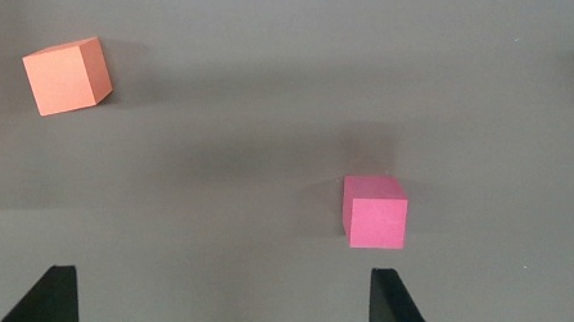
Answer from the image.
The breadth of the block at (x=68, y=76) is about 7.8 centimetres.
